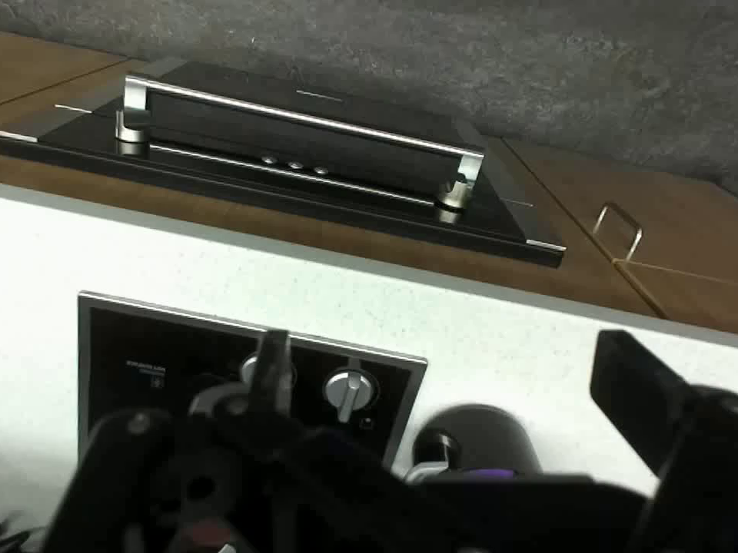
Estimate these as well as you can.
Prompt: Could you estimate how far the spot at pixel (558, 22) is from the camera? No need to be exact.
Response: 111 cm

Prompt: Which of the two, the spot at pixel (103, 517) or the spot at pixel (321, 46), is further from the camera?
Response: The spot at pixel (321, 46)

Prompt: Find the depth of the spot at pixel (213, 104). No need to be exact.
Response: 60 cm

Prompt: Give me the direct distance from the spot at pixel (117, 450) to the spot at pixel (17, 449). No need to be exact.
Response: 57 cm

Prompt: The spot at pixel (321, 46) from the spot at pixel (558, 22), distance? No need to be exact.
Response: 46 cm

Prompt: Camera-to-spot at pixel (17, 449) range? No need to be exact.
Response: 55 cm

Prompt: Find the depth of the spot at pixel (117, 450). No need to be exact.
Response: 10 cm

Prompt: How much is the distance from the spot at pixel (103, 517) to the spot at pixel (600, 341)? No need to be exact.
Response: 13 cm

